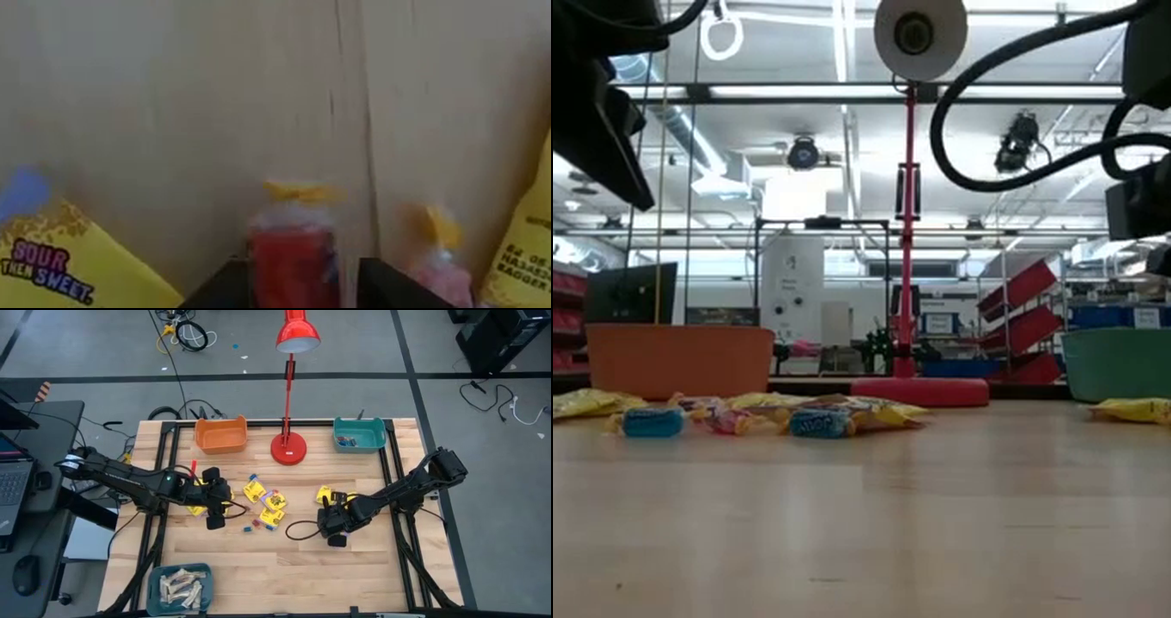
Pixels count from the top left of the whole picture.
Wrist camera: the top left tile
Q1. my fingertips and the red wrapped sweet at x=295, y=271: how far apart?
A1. 0.2 cm

